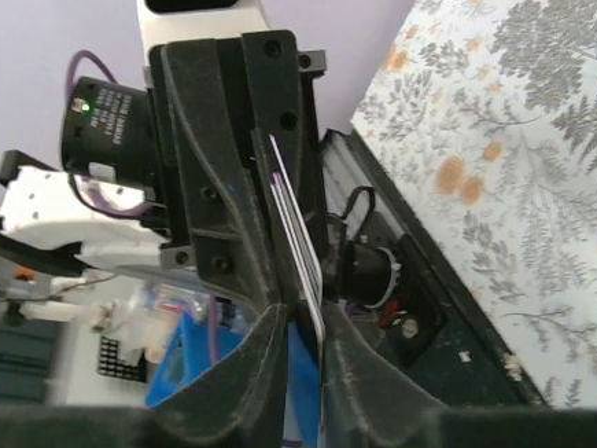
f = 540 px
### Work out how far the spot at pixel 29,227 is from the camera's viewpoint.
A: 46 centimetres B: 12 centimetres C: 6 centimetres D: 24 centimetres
A

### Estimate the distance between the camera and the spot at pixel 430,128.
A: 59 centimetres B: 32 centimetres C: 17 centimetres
A

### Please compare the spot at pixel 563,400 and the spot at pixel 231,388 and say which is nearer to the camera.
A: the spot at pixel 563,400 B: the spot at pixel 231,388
B

